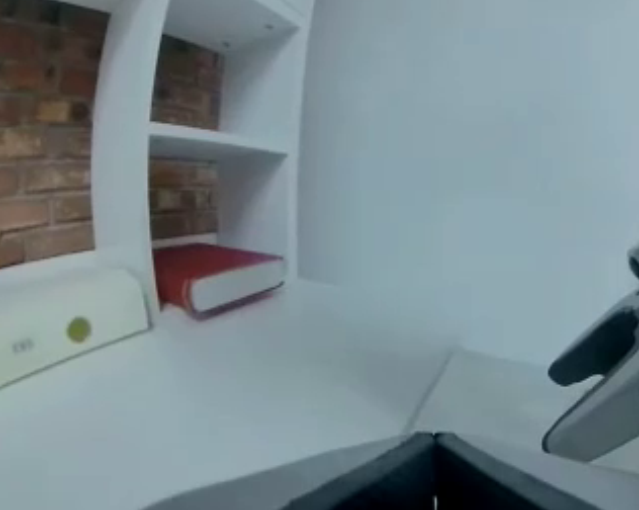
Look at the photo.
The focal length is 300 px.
Q1. How far from the camera would you say the spot at pixel column 524, row 41 is? Reply in plain English.
A1. The depth of the spot at pixel column 524, row 41 is 56.4 cm.

Q2. What distance is there between the spot at pixel column 603, row 409 and the spot at pixel column 532, row 251? Reply in plain English.
A2. The spot at pixel column 603, row 409 and the spot at pixel column 532, row 251 sit about 64.4 cm from each other.

Q3. Which object lies further away from the lens, the spot at pixel column 530, row 132 or the spot at pixel column 617, row 328? Reply in plain English.
A3. Of the spot at pixel column 530, row 132 and the spot at pixel column 617, row 328, the one farther from the camera is the spot at pixel column 530, row 132.

Q4. Estimate how far the spot at pixel column 530, row 132 lies from the spot at pixel column 617, row 328 in the physical scene. Reply in plain English.
A4. Going straight from the spot at pixel column 617, row 328 to the spot at pixel column 530, row 132 covers 62.4 cm.

Q5. Which one is closer to the lens, the spot at pixel column 257, row 217 or the spot at pixel column 603, row 409, in this image? Reply in plain English.
A5. The nearer to the camera, of the spot at pixel column 257, row 217 and the spot at pixel column 603, row 409, is the spot at pixel column 603, row 409.

Q6. Find the real distance, not the image one, between the spot at pixel column 524, row 41 and the spot at pixel column 581, row 403. Reply in plain English.
A6. The spot at pixel column 581, row 403 lies at a distance from the spot at pixel column 524, row 41 of about 84.3 cm.

Q7. camera to the spot at pixel column 581, row 403 distance pls
Reply in plain English.
A7. In this image, the depth of the spot at pixel column 581, row 403 is roughly 10.9 cm.

